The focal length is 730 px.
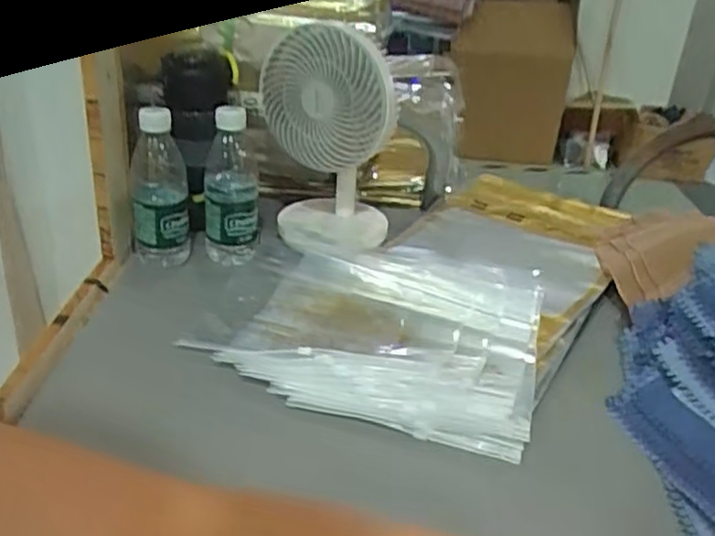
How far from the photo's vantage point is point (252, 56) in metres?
0.861

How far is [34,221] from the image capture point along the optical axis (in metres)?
0.866

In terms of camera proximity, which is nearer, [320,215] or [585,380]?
[585,380]

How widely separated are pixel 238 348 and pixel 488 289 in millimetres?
263

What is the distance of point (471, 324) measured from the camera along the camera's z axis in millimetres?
710

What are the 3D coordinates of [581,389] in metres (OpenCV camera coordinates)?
(0.203, 0.110, 0.659)

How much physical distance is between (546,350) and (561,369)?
0.087ft

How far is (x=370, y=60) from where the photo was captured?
28.39 inches

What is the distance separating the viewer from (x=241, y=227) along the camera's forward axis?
81.1 centimetres

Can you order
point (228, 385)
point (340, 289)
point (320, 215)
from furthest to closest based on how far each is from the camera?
1. point (320, 215)
2. point (340, 289)
3. point (228, 385)

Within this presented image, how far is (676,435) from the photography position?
586mm

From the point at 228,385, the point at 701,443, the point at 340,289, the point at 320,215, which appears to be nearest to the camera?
the point at 701,443

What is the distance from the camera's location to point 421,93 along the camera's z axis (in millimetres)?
1373

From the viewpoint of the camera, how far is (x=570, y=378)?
67.6cm

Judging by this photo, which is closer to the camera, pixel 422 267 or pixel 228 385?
pixel 228 385

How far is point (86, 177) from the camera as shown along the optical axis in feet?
2.579

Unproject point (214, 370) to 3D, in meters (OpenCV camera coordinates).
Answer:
(-0.129, 0.092, 0.654)

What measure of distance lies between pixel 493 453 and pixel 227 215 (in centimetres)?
38.5

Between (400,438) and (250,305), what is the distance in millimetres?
235

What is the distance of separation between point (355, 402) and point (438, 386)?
7.1 centimetres

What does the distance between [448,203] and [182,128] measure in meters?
0.355

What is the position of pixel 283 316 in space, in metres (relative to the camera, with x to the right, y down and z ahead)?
(-0.072, 0.047, 0.717)

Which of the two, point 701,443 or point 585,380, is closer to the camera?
point 701,443
